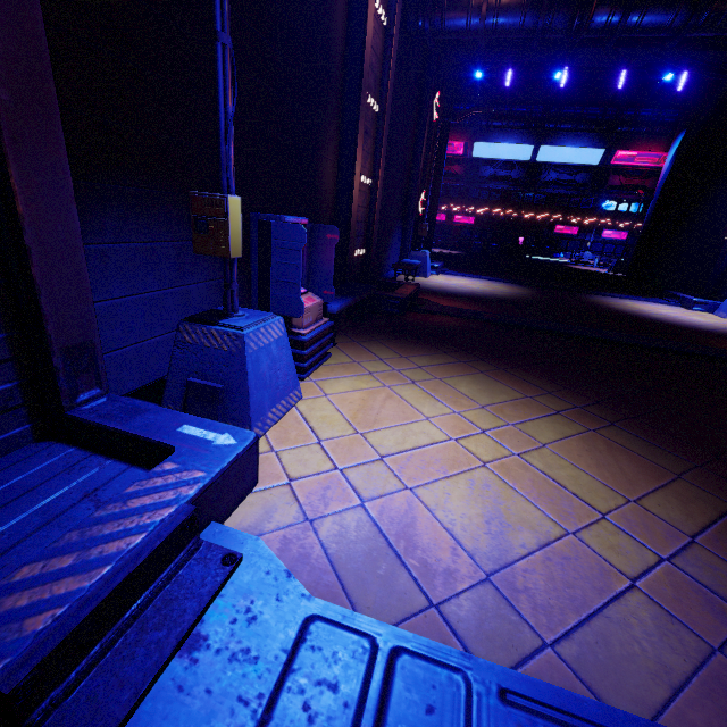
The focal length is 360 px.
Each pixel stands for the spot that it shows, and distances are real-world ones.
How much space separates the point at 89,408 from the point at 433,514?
9.29 feet

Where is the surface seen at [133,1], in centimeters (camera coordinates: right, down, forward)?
(-195, -307, 309)

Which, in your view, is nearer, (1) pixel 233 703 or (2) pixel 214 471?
(1) pixel 233 703

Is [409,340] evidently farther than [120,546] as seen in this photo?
Yes

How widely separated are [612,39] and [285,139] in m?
10.4

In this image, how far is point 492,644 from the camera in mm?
1955

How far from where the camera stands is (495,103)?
28.3m

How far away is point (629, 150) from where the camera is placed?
26797mm

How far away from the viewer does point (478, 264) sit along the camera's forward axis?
23.9 m

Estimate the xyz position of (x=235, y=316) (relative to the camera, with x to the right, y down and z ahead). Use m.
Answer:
(-1.23, -0.45, 3.50)

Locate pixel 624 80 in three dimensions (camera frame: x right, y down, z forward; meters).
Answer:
(26.02, -28.29, 36.28)

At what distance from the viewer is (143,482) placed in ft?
7.23

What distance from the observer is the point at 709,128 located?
64.2 ft

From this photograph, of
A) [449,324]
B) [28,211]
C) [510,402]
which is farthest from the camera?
[449,324]

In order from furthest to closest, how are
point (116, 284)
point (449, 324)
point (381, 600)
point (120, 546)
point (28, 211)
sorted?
1. point (449, 324)
2. point (116, 284)
3. point (28, 211)
4. point (381, 600)
5. point (120, 546)

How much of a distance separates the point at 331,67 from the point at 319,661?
8510 mm

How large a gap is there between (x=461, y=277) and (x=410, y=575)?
51.2 ft

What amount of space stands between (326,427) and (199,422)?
1.31 m

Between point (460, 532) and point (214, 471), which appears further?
point (460, 532)

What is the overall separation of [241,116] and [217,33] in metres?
2.14

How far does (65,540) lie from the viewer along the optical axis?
5.87ft

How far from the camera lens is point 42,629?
55.9 inches

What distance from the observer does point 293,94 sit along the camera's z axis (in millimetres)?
5699
